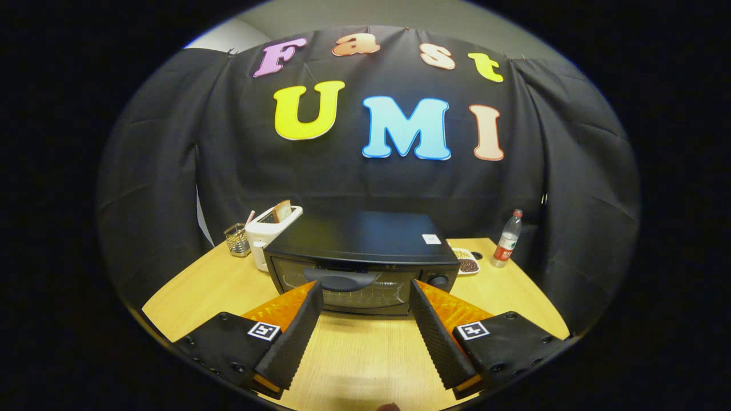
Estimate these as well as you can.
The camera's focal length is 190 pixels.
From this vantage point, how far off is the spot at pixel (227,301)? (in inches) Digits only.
12.0
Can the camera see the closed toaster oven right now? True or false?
True.
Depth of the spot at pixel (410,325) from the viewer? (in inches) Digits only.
11.9
